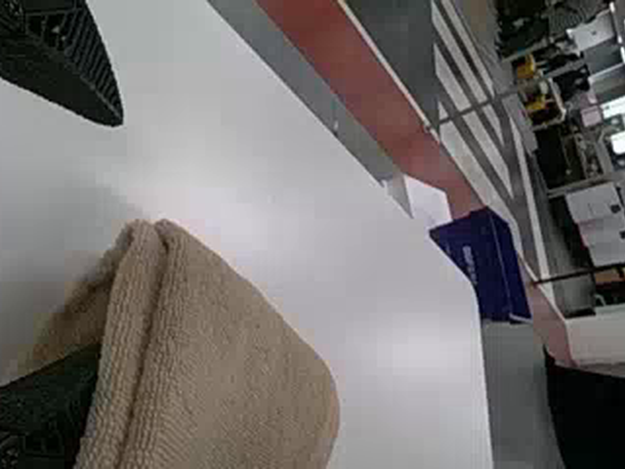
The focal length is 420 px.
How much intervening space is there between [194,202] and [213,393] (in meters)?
0.136

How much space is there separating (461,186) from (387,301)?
388.7 centimetres

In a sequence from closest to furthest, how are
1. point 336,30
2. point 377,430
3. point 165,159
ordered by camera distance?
point 165,159 < point 377,430 < point 336,30

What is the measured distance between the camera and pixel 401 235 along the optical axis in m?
0.533

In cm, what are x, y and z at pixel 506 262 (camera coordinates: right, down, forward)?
(94.4, 13.8, 210.4)

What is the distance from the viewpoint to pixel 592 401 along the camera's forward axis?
403.7cm

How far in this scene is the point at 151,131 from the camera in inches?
10.59

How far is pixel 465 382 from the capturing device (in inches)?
22.51

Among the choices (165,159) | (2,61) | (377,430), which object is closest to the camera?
(2,61)

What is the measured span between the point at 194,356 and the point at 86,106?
0.370ft

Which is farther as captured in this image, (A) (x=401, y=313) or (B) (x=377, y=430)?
(A) (x=401, y=313)

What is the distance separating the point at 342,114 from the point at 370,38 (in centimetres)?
91.9

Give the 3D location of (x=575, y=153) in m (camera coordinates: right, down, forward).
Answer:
(4.146, -1.284, 6.848)

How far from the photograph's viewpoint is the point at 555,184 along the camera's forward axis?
7.028m

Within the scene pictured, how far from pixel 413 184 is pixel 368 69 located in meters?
1.141

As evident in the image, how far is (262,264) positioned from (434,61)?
452.1 centimetres

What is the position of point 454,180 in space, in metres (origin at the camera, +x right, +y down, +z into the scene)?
(1.293, -0.493, 3.944)

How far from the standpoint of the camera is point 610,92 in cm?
680.1

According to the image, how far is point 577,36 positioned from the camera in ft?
23.534

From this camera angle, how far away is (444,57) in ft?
15.328

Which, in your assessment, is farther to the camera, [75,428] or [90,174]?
[90,174]

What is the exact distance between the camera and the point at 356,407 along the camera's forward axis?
36.5 cm
